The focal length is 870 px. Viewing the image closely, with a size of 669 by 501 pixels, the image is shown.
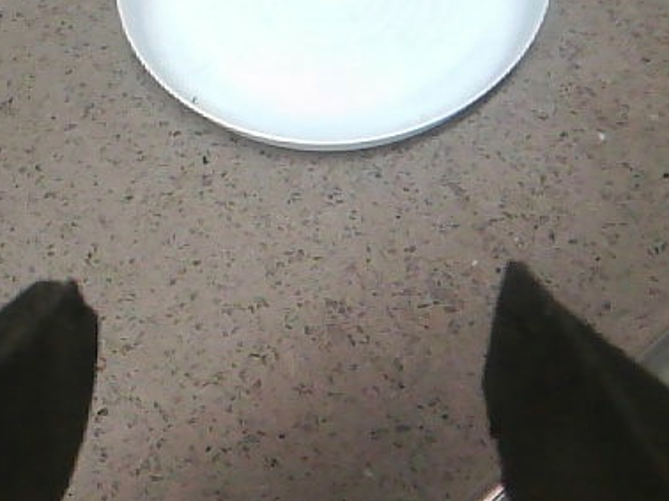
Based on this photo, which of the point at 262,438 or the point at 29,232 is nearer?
the point at 262,438

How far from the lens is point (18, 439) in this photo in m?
0.095

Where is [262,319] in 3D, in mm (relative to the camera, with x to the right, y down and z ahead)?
(-26, 24, 314)

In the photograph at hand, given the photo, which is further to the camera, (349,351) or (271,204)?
(271,204)

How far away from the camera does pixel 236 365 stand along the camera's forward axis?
307mm

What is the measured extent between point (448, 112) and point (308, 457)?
5.30 inches

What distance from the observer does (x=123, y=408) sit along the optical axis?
0.993 ft

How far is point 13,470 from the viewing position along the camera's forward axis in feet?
0.312

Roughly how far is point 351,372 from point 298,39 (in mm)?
143

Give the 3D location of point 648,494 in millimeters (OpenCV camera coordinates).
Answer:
(28, 22, 83)

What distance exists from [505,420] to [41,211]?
0.260 metres

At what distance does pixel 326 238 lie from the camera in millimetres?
326

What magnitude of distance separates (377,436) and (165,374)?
0.076 metres

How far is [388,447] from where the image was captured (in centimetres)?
29.5

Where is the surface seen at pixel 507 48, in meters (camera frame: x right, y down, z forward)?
(0.069, -0.081, 0.345)

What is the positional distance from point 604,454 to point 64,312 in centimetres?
6.3

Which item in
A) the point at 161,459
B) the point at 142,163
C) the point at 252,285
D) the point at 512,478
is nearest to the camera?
the point at 512,478

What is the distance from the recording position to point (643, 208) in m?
0.328

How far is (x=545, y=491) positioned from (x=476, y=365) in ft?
0.671

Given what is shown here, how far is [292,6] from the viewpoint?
0.368 m

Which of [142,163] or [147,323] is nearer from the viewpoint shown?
[147,323]

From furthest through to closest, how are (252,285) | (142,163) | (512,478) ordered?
(142,163), (252,285), (512,478)

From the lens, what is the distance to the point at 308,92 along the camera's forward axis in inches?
13.70
